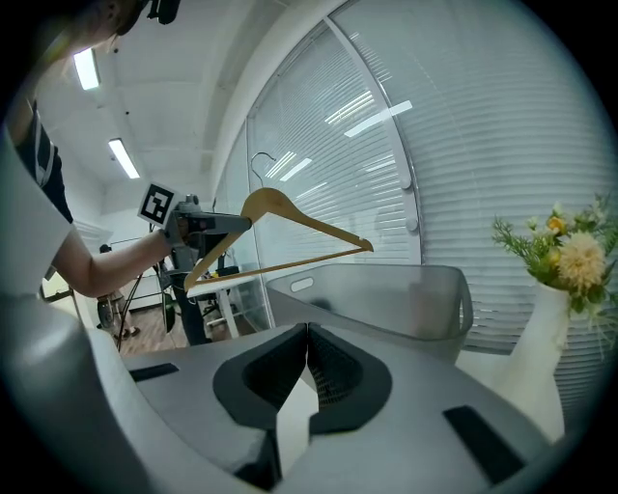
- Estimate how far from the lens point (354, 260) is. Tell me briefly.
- In camera coordinates, point (354, 260) has a depth of 50.0 centimetres.
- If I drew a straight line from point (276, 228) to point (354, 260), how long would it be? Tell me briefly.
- Between point (276, 228) and point (354, 260), the distance is 55.7 centimetres.
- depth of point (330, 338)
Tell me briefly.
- The camera is separated from point (330, 338) by 8.4 centimetres.
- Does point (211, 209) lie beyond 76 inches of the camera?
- yes
